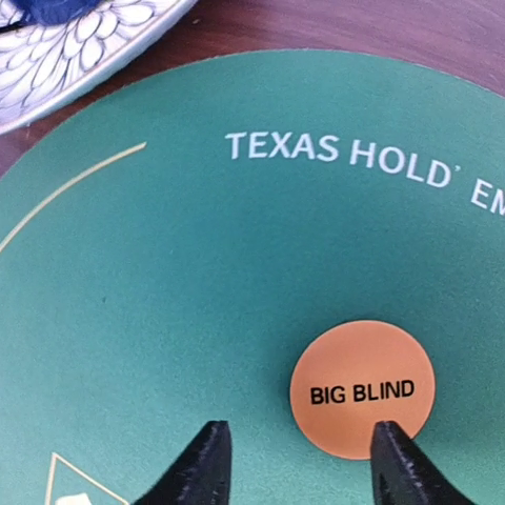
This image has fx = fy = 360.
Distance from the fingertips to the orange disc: 3.2 cm.
